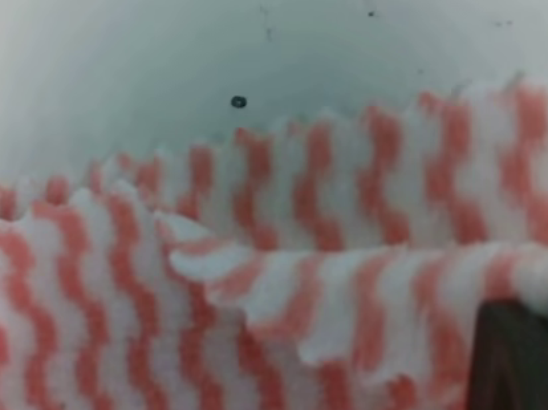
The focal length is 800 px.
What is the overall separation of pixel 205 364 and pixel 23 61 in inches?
3.92

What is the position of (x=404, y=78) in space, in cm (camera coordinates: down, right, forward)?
(-2.8, 2.8, 18.0)

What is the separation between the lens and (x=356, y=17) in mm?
185

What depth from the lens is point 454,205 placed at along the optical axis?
0.154 meters

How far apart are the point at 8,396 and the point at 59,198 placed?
0.047m

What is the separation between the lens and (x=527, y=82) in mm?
168

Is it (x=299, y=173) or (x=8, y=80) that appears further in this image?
(x=8, y=80)

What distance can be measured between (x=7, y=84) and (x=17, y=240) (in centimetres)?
5.4

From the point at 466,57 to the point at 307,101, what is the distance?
0.036 meters

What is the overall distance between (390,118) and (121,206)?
0.061 m

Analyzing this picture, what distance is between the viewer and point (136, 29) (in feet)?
0.664

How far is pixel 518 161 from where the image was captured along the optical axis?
0.500 feet

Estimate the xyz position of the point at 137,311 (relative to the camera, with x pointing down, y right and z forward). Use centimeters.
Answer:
(2.3, -2.9, 17.0)

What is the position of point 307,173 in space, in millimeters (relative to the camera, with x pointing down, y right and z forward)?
(-7, 7, 167)

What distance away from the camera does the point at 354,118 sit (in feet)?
0.577

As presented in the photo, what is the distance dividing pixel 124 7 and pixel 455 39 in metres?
0.083

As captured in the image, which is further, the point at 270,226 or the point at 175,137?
the point at 175,137

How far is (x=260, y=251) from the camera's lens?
6.49 inches

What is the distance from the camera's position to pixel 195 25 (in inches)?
7.77

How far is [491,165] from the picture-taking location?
15.4cm

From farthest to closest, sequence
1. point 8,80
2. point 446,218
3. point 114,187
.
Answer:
1. point 8,80
2. point 114,187
3. point 446,218

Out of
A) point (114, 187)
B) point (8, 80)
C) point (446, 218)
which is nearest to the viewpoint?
point (446, 218)

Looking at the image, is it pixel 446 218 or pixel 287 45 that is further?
pixel 287 45
